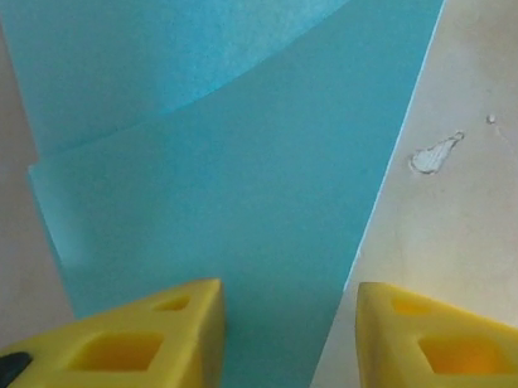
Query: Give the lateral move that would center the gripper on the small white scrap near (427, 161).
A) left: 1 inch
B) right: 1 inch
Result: B
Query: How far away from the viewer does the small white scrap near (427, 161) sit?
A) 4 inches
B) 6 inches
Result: A
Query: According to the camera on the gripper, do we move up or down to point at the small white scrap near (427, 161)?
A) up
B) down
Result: A
